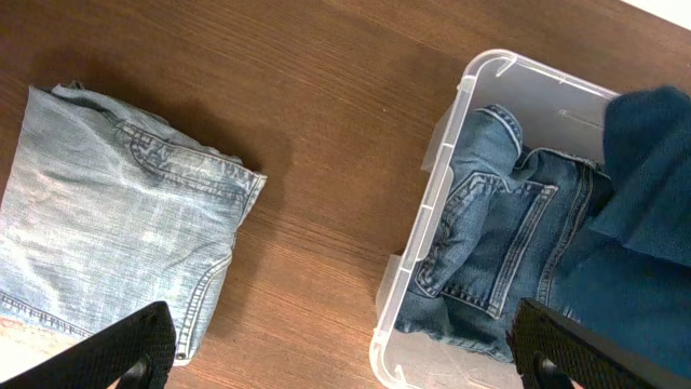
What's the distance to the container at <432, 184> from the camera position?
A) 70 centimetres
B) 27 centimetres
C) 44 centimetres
B) 27 centimetres
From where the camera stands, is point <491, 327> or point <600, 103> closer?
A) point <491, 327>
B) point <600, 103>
B) point <600, 103>
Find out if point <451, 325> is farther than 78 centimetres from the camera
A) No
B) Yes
A) No
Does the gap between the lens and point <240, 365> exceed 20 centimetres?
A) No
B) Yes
B) Yes
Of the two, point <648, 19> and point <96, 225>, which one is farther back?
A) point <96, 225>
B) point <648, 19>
B) point <648, 19>
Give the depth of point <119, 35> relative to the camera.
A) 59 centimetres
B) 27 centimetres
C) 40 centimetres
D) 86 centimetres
C) 40 centimetres
